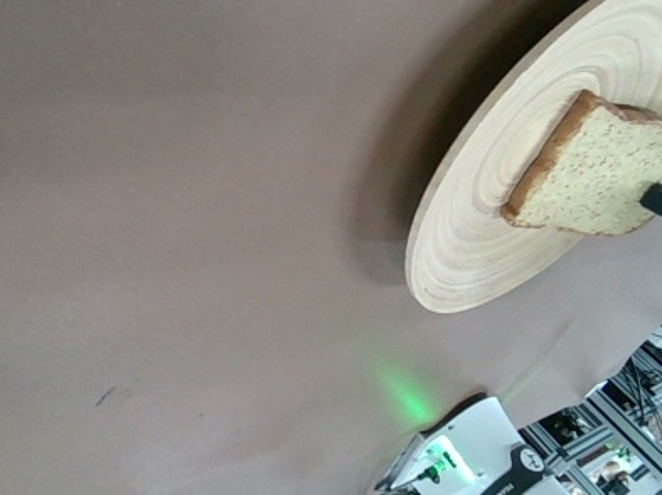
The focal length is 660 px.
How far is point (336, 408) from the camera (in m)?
0.720
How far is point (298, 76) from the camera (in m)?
0.348
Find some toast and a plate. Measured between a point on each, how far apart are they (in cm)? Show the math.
Toast: at (593, 169), depth: about 53.7 cm
Plate: at (494, 219), depth: about 55.4 cm
Difference across the image: about 8.6 cm
Depth difference = 55.4 - 53.7 = 1.7 cm
Total distance = sqrt(difference across the image^2 + depth difference^2) = sqrt(8.6^2 + 1.7^2) = 8.8 cm
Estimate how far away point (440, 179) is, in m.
0.407
